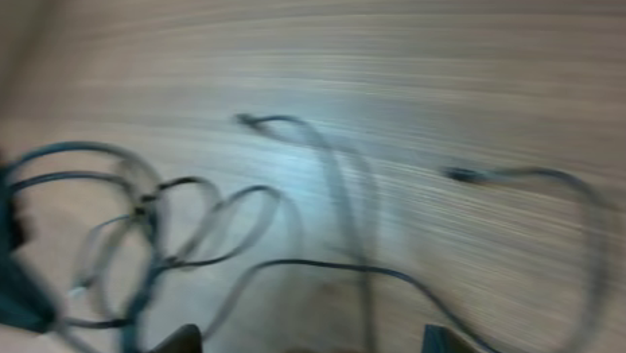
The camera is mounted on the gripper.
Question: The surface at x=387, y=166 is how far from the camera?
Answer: Its depth is about 0.341 m.

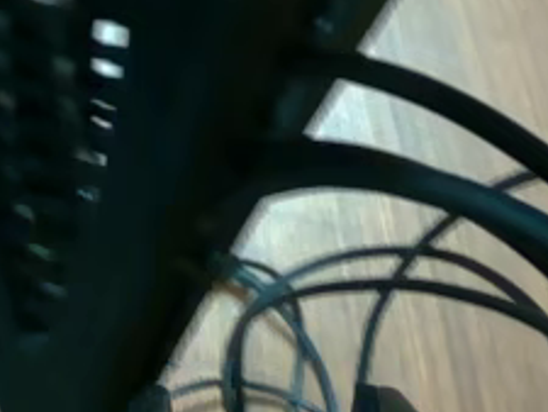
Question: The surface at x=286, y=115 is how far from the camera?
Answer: Its depth is about 0.100 m.

